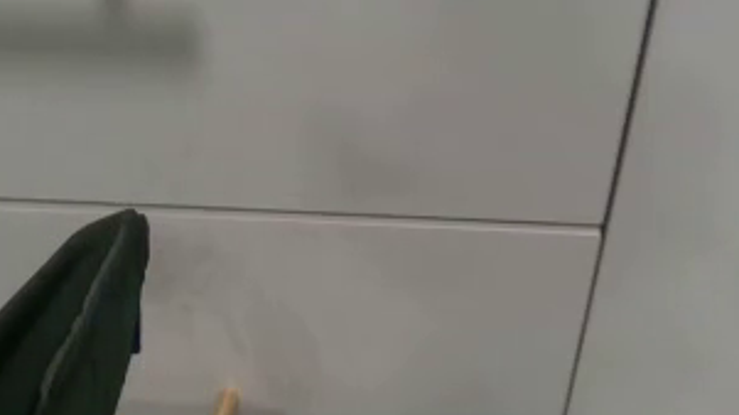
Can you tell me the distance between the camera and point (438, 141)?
27.7 centimetres

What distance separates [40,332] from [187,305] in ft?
0.787

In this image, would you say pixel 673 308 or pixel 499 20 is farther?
pixel 673 308

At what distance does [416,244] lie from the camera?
0.307 m

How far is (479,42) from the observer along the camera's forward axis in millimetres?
254

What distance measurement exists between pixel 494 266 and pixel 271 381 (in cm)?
12.2

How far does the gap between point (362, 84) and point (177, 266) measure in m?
0.111

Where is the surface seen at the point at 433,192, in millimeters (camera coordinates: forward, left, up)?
(291, -23, 5)

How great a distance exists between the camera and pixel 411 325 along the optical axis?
13.30 inches

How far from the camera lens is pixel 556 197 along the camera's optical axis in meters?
0.292

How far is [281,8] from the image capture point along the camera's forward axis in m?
0.248

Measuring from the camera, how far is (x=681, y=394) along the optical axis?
1.207 feet

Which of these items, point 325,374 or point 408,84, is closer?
point 408,84

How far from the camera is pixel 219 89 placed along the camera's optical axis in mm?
265

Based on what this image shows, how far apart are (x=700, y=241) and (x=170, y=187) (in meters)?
0.201

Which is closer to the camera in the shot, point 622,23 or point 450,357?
point 622,23

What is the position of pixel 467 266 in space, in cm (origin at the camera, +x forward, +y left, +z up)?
(31.4, -3.8, -2.3)

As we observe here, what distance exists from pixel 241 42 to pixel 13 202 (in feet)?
0.373

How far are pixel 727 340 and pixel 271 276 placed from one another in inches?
7.84

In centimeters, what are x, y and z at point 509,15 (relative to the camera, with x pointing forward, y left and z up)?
(24.8, -4.3, 5.8)

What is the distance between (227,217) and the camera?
0.300 metres
